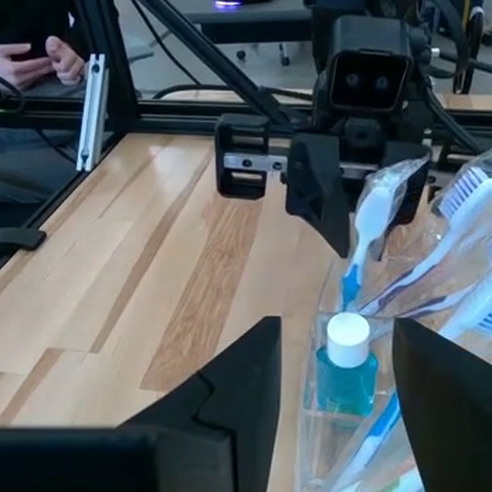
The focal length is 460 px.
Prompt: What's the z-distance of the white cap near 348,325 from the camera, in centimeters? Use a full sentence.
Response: Relative to the camera, the white cap near 348,325 sits at a depth of 24.3 cm.

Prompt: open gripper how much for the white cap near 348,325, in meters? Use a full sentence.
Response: Measured across, the white cap near 348,325 comes to 0.020 m.

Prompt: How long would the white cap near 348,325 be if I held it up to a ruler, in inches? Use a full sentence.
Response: Tip to tip, the white cap near 348,325 measures about 1.1 in.

